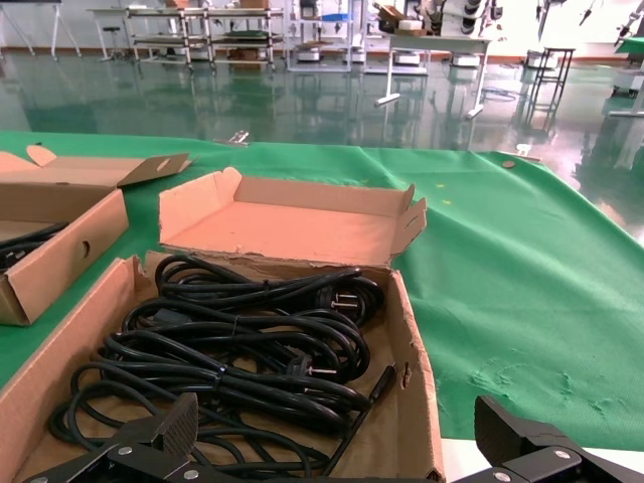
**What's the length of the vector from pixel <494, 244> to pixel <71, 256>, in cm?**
45.1 centimeters

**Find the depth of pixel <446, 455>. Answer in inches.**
9.5 inches

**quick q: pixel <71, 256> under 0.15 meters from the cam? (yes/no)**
no

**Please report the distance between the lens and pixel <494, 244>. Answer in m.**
0.455 meters

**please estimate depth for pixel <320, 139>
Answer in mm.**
3020 millimeters

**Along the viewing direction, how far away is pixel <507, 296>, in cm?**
37.7 centimeters

